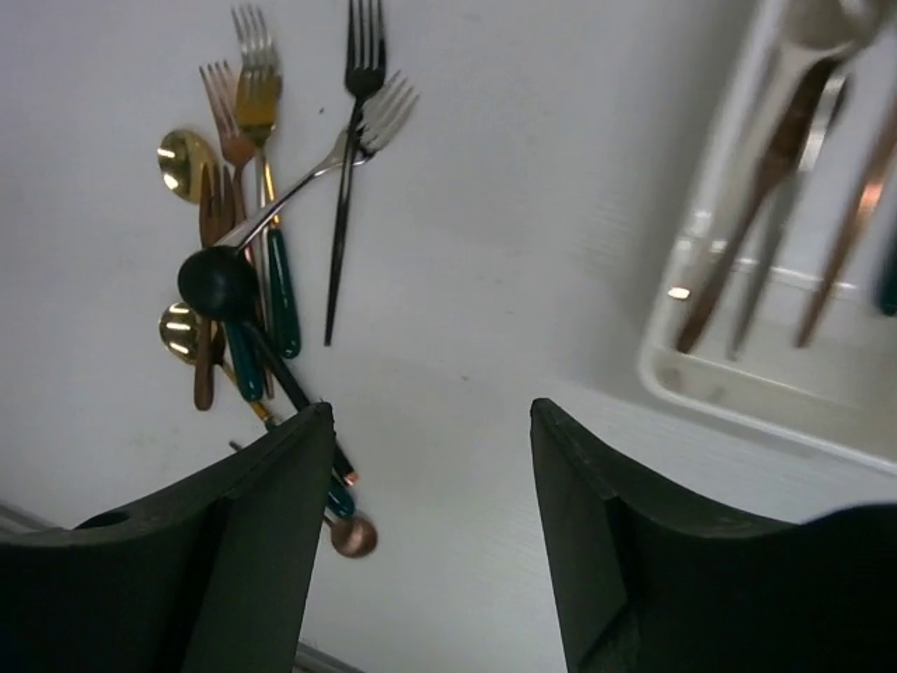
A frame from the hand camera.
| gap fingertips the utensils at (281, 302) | 23.5 centimetres |
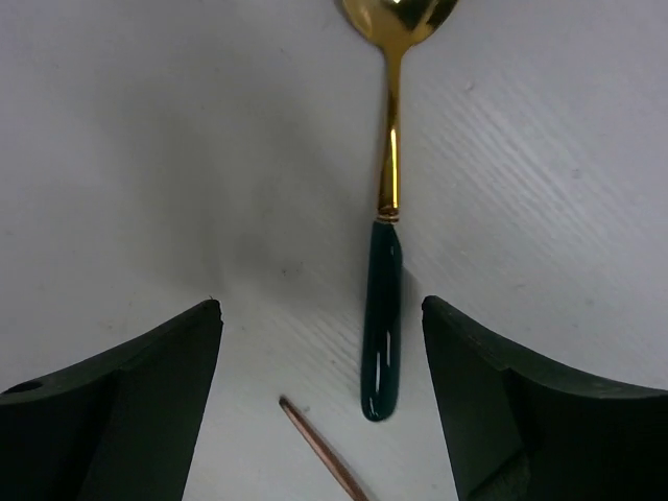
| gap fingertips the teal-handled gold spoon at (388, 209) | 4.2 centimetres |
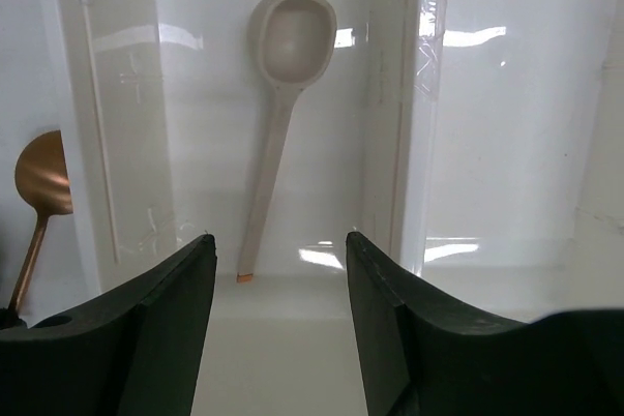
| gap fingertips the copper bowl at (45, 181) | 16.9 centimetres |
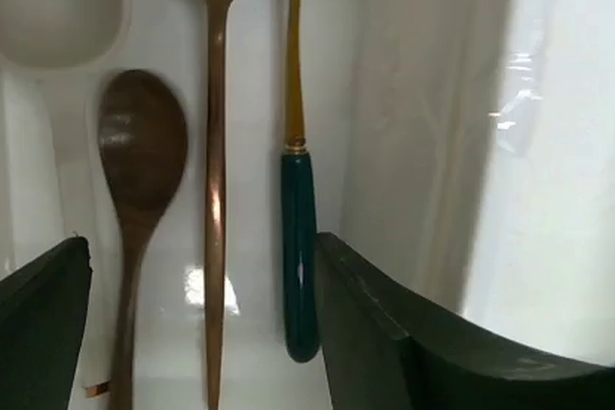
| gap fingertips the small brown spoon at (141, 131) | 5.3 centimetres |
